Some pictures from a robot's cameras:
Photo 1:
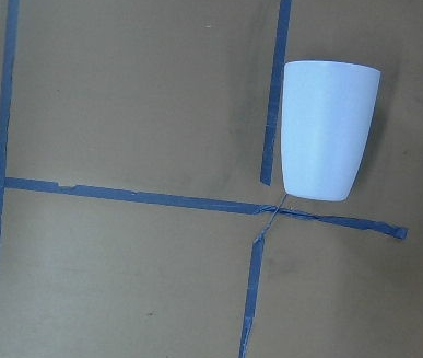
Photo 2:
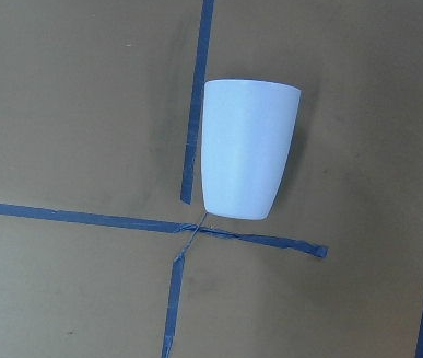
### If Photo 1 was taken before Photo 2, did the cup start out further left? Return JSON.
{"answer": "no"}

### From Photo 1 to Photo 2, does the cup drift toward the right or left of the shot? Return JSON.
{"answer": "left"}

